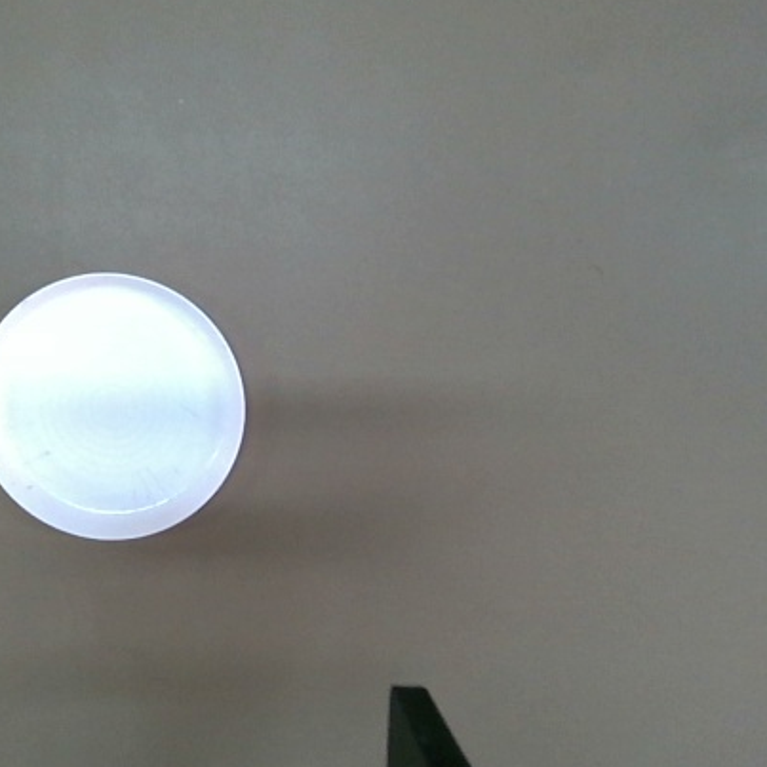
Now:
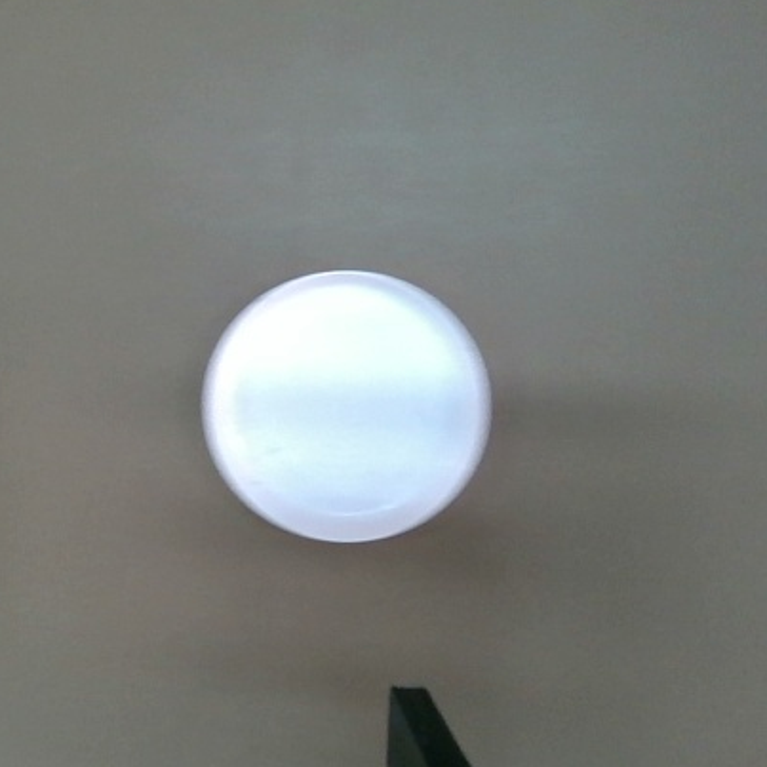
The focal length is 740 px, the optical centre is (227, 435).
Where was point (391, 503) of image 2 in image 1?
[163, 499]
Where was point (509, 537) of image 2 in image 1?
[275, 523]
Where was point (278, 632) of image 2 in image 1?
[63, 637]
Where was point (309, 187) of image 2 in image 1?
[66, 191]
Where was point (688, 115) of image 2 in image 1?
[401, 136]
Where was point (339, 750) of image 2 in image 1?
[131, 747]
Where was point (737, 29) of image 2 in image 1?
[434, 65]
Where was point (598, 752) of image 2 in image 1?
[365, 715]
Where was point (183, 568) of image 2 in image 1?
out of view
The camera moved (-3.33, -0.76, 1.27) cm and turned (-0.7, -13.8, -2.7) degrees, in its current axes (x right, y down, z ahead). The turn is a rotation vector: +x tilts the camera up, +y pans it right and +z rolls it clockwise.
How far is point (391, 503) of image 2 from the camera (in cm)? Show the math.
Match in image 1: (163, 499)
Lens distortion: small
With the camera's turn undone = (163, 499) rotated by (0.7, 13.8, 2.7) degrees = (339, 491)
Parallax in x = 339 − 391 = -52 px
Pixels from centre = 339 − 227 = 112 px
Depth = (focal length × move right − pixels from centre × move ahead) ÷ parallax = (740 × (-3.33) − 112 × 1.27) ÷ (-52) = (-2464.2 − 142.24) ÷ (-52) = -2606.44 ÷ (-52) = 50.1 cm
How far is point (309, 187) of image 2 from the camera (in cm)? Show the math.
Match in image 1: (66, 191)
Lens distortion: small
With the camera's turn undone = (66, 191) rotated by (0.7, 13.8, 2.7) degrees = (258, 183)
Parallax in x = 258 − 309 = -51 px
Pixels from centre = 258 − 227 = 31 px
Depth = (focal length × move right − pixels from centre × move ahead) ÷ parallax = (740 × (-3.33) − 31 × 1.27) ÷ (-51) = (-2464.2 − 39.37) ÷ (-51) = -2503.57 ÷ (-51) = 49.1 cm
